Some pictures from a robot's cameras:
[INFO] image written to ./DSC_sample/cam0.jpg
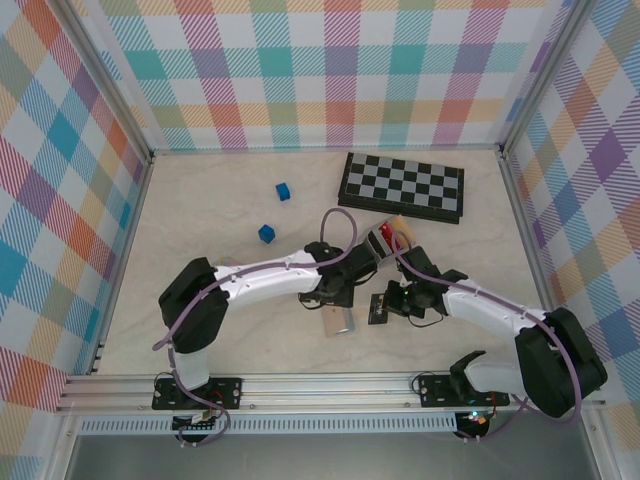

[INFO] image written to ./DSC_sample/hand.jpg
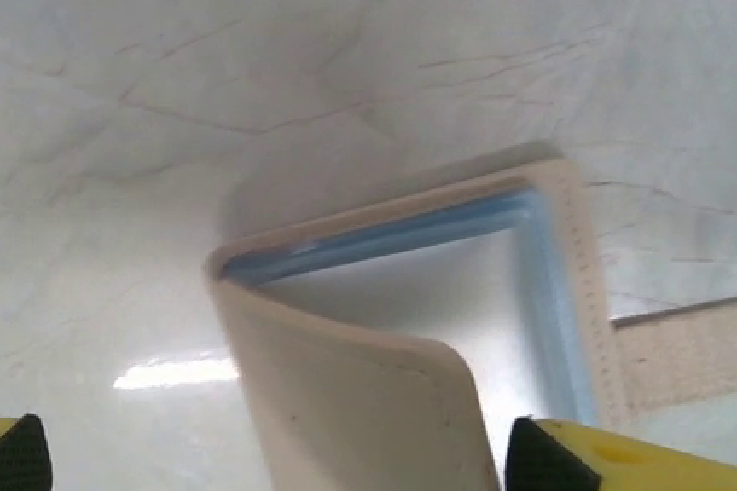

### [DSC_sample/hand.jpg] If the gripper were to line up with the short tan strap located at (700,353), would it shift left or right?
Right.

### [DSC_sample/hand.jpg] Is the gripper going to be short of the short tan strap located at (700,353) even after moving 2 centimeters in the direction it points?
Yes.

